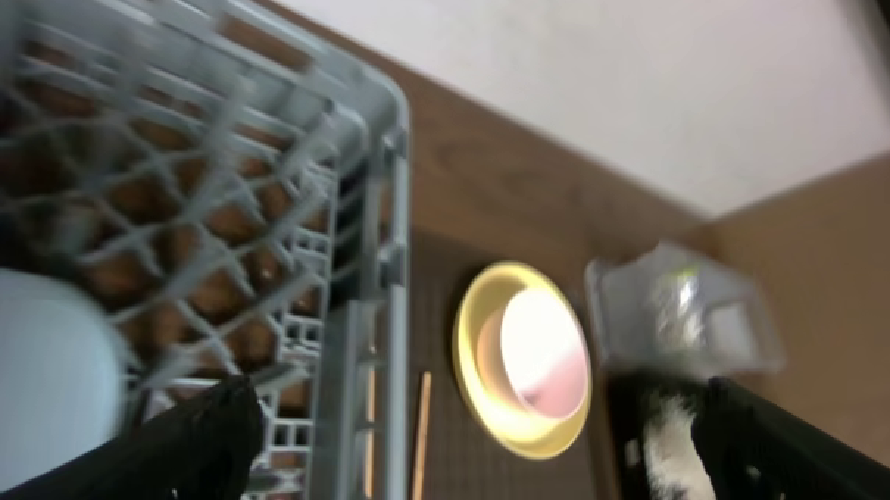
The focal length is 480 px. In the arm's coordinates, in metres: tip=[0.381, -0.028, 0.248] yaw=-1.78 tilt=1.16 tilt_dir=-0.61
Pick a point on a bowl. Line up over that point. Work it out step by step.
Bowl: at (52, 368)
Going straight down, the gripper lands at: (162, 476)
Error right in the image ≈ -0.064 m
Error up in the image ≈ 0.027 m
Image right, in the arm's axes = (cos(yaw), sin(yaw)) = (cos(-1.78), sin(-1.78)) = (-0.208, -0.978)
Image up, in the arm's axes = (-sin(yaw), cos(yaw)) = (0.978, -0.208)
Move = error right × image right + error up × image up = -0.064 × (-0.208, -0.978) + 0.027 × (0.978, -0.208) = (0.040, 0.057) m
New position = tip + move = (0.381, -0.028) + (0.040, 0.057) = (0.421, 0.029) m
Distance to move = √(0.040² + 0.057²) = 0.070 m
Lined up before the move (within 0.02 m)? 0.070 ≥ 0.02, so no
